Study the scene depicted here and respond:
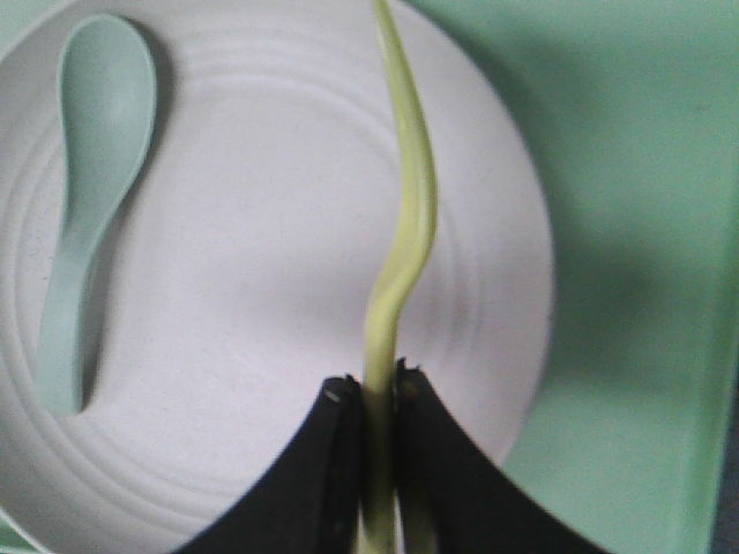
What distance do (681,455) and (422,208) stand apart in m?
0.160

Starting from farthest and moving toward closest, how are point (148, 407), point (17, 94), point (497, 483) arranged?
point (148, 407)
point (17, 94)
point (497, 483)

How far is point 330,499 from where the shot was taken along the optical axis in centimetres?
7.3

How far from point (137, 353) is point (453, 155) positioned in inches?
5.67

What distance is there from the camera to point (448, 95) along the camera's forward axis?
0.635 ft

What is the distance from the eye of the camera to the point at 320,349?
22.1cm

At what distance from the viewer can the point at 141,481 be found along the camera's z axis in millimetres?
227

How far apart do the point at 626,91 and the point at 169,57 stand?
0.558 ft

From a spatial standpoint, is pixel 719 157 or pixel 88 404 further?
pixel 88 404

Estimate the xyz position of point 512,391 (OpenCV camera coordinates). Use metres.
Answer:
(0.050, 0.044, 0.195)

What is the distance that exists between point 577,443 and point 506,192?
0.101 m

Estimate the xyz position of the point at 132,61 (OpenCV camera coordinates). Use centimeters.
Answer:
(-8.4, -7.3, 20.7)

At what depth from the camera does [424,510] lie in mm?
77

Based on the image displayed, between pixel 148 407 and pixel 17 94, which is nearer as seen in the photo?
pixel 17 94

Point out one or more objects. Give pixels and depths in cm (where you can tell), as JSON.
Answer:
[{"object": "pale-yellow fork", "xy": [405, 230]}, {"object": "plate", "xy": [265, 289], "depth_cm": 22.1}]

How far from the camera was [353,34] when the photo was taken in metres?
0.202

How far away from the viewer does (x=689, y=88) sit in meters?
0.208

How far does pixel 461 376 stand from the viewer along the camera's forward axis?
0.706 feet
